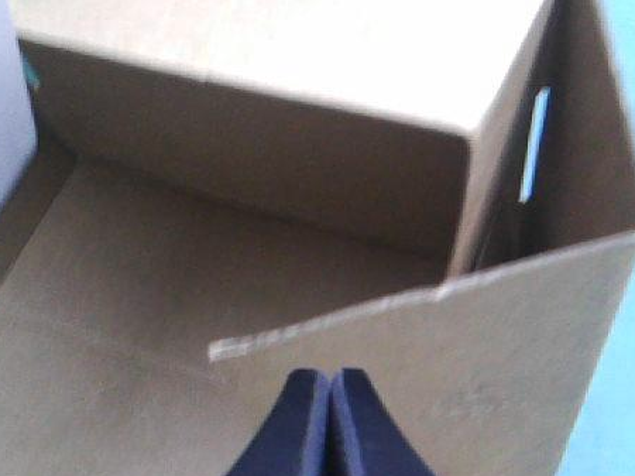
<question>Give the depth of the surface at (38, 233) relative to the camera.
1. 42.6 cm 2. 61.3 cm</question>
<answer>1</answer>
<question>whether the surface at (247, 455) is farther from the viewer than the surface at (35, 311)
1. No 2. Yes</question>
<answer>1</answer>
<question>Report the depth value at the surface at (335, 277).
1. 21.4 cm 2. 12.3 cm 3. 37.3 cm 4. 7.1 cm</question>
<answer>3</answer>
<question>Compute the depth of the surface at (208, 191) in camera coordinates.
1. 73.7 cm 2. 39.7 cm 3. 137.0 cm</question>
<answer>2</answer>
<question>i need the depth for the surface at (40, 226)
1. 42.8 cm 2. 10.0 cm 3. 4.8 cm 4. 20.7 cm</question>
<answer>1</answer>
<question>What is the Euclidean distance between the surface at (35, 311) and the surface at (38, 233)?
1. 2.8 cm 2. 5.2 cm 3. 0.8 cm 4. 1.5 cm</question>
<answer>2</answer>
